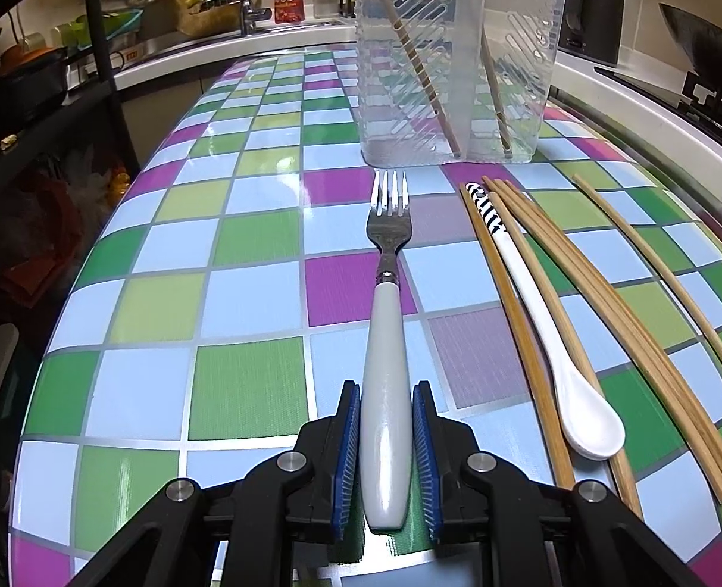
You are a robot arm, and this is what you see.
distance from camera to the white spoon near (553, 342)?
From the viewpoint of this photo, the white spoon near (553, 342) is 13.4 centimetres away.
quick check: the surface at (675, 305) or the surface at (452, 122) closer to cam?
Between the surface at (675, 305) and the surface at (452, 122), the one more in the foreground is the surface at (675, 305).
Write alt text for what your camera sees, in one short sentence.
Utensils lie on a colorful checkered surface in a kitchen, with black gripper jaws in the foreground.
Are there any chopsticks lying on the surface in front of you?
Yes, several.
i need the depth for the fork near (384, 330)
The range from the camera to the fork near (384, 330) is 14.1 centimetres.
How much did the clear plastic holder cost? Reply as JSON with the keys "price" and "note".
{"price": null, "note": "The photo doesn't show what the holder cost."}
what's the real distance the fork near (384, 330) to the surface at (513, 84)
Measured point to point, the fork near (384, 330) and the surface at (513, 84) are 20.7 centimetres apart.
